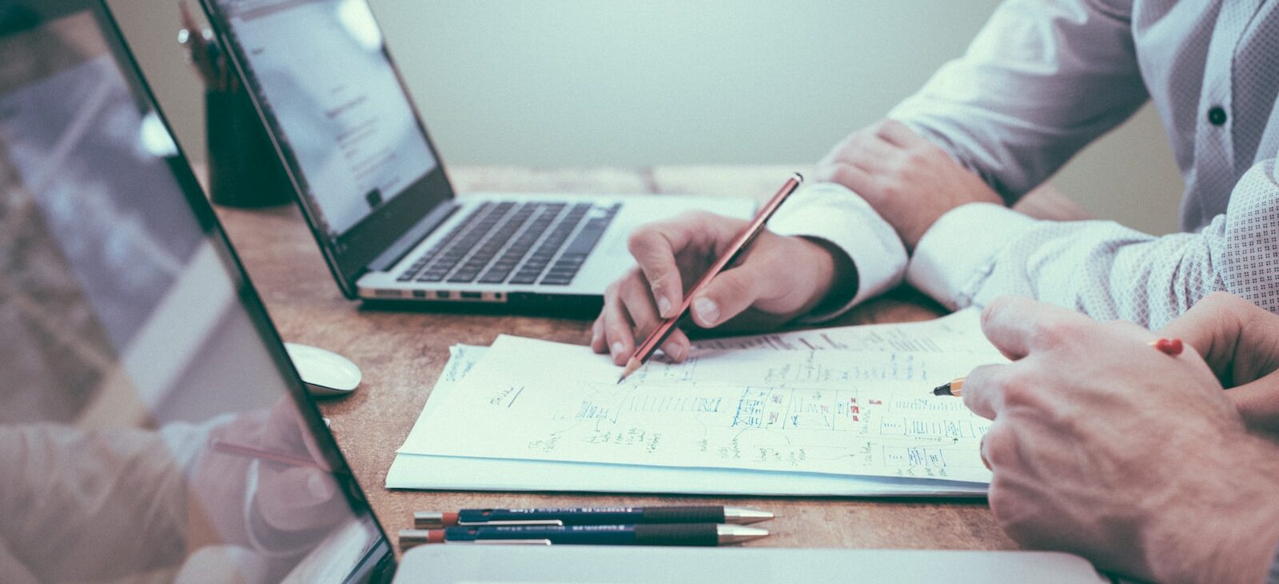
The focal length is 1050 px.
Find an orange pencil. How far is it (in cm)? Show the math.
Position in the image: (1157, 343)
Opposite edges: (933, 392), (1183, 343)
Apparent span = √((1183 - 933)² + (392 - 343)²) = 255 px
True span ≈ 9.1 cm
Depth = focal length · true span / apparent span = 1050 · 9.1 / 255 = 37.5 cm
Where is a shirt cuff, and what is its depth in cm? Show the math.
Position in the image: (846, 236)
Opposite edges: (796, 192), (895, 285)
Apparent span = √((895 - 796)² + (285 - 192)²) = 136 px
True span ≈ 8.0 cm
Depth = focal length · true span / apparent span = 1050 · 8.0 / 136 = 61.8 cm
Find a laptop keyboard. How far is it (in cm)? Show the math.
Position in the image: (515, 243)
Opposite edges: (398, 277), (615, 215)
Apparent span = √((615 - 398)² + (277 - 215)²) = 226 px
True span ≈ 14.1 cm
Depth = focal length · true span / apparent span = 1050 · 14.1 / 226 = 65.5 cm
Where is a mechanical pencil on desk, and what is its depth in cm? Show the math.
Position in the image: (586, 534)
Opposite edges: (400, 537), (767, 534)
Apparent span = √((767 - 400)² + (537 - 534)²) = 367 px
True span ≈ 13.1 cm
Depth = focal length · true span / apparent span = 1050 · 13.1 / 367 = 37.5 cm
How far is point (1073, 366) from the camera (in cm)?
38.1
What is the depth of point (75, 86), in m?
0.299
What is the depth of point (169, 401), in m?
0.298
